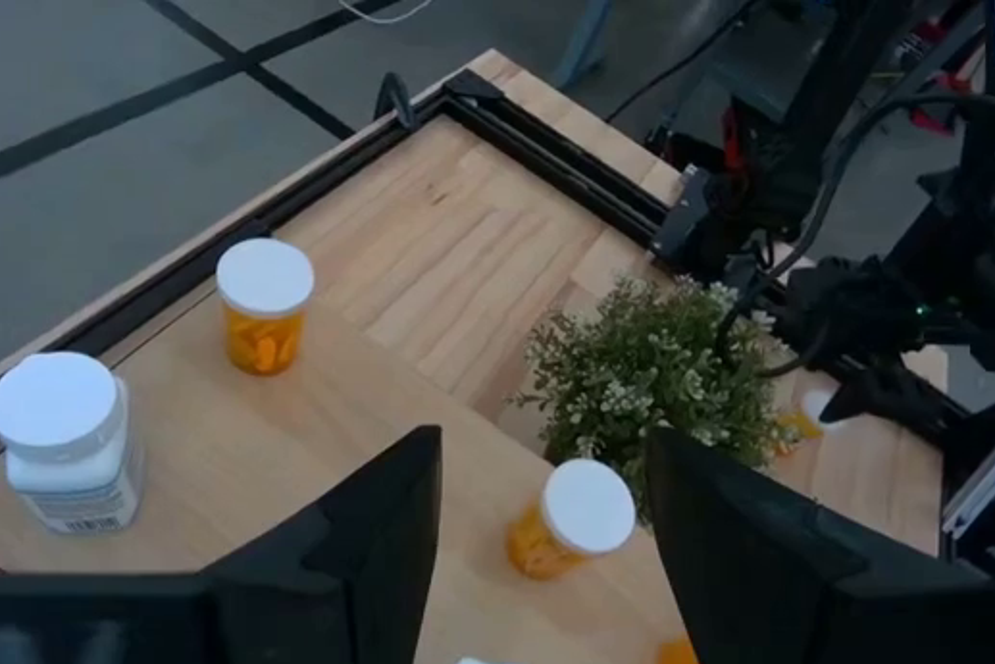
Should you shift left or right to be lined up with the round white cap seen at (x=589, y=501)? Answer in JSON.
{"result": "right"}

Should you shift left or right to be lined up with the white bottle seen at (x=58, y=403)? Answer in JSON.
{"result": "left"}

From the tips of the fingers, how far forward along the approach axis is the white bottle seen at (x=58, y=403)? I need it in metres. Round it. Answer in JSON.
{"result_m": 0.11}

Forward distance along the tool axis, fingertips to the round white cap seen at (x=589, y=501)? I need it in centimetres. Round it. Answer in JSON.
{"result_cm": 16}

